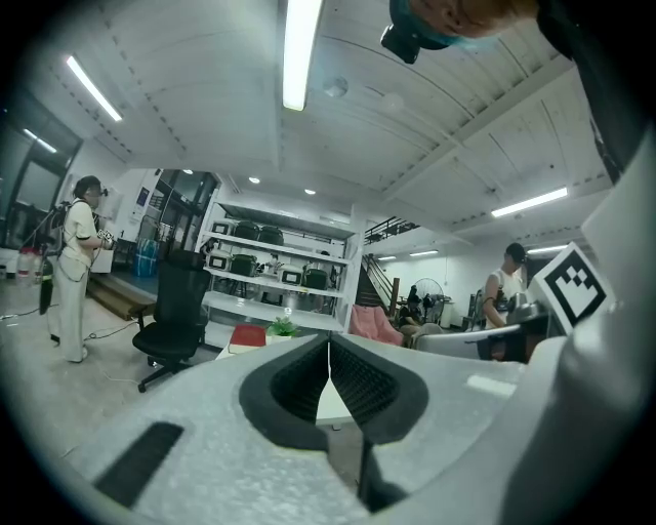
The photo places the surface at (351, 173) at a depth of two hundred forty-four centimetres.
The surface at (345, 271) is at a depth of two hundred forty-two centimetres.
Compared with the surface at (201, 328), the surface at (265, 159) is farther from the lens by one hundred twenty-eight centimetres.
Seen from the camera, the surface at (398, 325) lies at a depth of two hundred ninety-one centimetres.
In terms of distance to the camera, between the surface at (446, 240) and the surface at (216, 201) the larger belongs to the surface at (446, 240).
